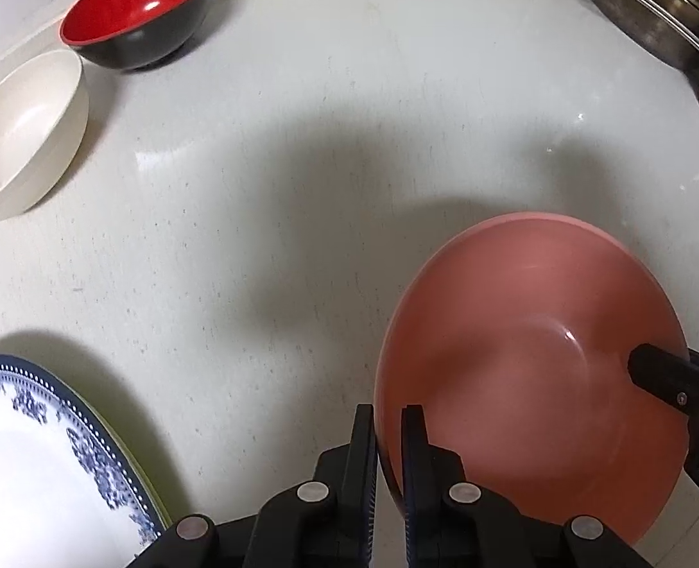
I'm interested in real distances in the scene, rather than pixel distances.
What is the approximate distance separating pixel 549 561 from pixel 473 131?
0.780 ft

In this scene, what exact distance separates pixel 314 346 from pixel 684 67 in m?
0.538

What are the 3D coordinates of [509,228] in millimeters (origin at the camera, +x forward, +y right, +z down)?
(131, 56, -20)

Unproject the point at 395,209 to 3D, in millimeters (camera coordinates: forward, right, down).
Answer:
(211, 24, -40)

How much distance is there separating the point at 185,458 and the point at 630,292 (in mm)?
212

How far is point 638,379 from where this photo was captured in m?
0.120

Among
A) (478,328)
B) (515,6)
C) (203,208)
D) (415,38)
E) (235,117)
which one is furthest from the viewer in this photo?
(515,6)

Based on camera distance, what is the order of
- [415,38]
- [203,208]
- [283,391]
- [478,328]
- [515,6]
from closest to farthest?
[478,328] → [283,391] → [203,208] → [415,38] → [515,6]

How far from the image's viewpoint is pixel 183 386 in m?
0.176

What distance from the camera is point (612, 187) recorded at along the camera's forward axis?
9.04 inches

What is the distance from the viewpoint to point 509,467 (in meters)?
0.142

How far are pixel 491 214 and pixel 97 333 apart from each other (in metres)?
0.229

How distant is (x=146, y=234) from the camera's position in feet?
0.654

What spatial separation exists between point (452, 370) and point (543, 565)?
96 mm

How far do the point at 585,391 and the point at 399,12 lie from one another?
309 millimetres

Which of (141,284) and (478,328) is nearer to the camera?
(478,328)

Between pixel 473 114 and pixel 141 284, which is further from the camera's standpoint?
pixel 473 114

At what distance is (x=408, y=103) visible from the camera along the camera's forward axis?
23.6 cm

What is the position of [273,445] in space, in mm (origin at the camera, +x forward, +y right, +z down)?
(170, -37, 74)

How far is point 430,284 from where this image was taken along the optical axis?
0.428 feet

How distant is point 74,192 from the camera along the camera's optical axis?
206mm

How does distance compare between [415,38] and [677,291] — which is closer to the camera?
[677,291]

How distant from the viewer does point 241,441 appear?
170 mm
